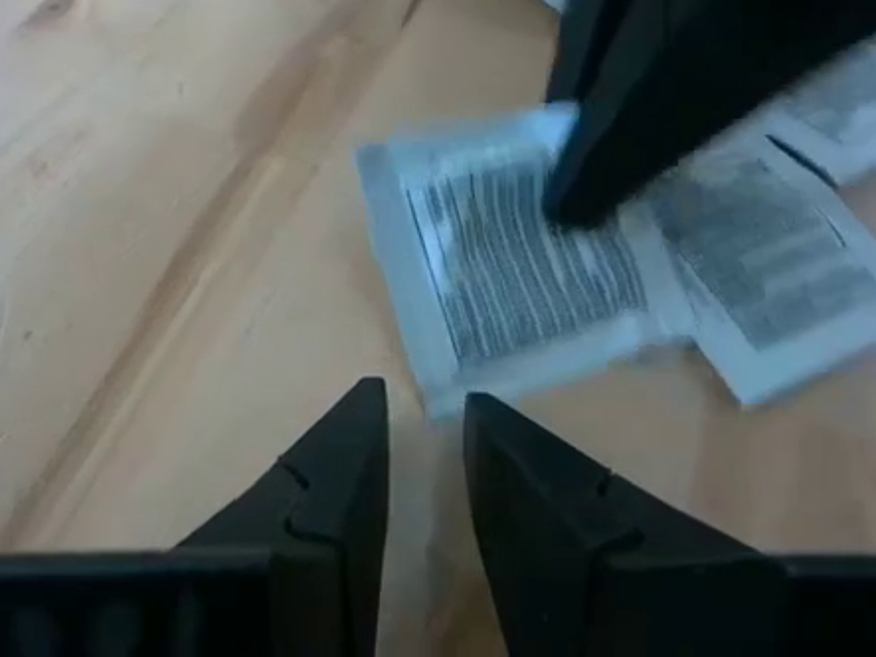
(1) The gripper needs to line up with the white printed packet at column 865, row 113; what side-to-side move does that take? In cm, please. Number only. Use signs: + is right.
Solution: 11.6
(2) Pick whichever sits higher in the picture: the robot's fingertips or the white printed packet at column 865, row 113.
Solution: the white printed packet at column 865, row 113
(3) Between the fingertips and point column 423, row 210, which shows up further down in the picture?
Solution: the fingertips
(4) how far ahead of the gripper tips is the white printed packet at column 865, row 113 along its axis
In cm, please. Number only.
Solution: 7.2
